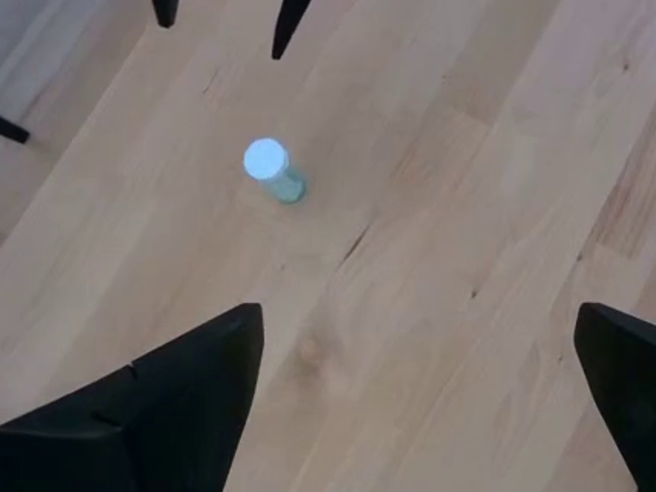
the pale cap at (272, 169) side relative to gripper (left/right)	left
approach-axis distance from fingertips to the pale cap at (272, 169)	0.206 meters
